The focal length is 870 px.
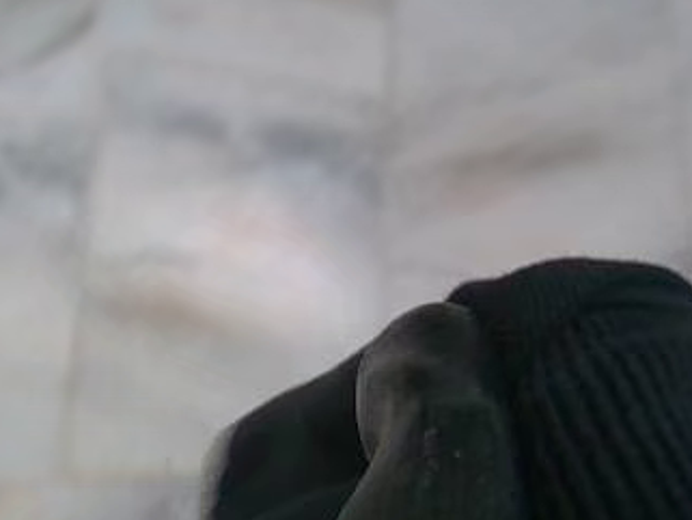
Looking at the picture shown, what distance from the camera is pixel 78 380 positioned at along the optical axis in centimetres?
75.8

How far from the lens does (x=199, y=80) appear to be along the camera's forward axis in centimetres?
88.8

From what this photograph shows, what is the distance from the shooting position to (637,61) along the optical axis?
36.41 inches

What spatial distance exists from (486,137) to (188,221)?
1.007ft

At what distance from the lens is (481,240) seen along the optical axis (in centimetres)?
84.3

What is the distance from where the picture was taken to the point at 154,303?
31.25 inches

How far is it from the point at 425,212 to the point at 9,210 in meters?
0.383

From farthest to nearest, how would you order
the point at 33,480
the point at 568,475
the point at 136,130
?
1. the point at 136,130
2. the point at 33,480
3. the point at 568,475

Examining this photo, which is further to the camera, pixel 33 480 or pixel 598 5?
pixel 598 5

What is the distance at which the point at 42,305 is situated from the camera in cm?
78.5

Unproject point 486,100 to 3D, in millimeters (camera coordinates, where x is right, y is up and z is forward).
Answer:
(146, 164, 898)

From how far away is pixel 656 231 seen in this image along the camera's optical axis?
0.854 metres

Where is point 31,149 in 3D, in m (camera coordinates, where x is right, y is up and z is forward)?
(-0.292, 0.101, 0.851)

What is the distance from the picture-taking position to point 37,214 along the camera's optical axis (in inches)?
32.46

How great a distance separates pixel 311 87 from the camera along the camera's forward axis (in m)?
0.892

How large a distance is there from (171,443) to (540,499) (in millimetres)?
707

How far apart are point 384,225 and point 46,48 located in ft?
1.229

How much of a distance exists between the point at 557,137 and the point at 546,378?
0.851 m

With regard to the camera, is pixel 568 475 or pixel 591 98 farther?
pixel 591 98

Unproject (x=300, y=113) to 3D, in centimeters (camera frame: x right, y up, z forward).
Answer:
(-4.3, 14.4, 88.1)

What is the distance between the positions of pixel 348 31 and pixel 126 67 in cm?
22.4

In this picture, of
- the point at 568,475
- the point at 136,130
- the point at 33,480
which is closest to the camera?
the point at 568,475
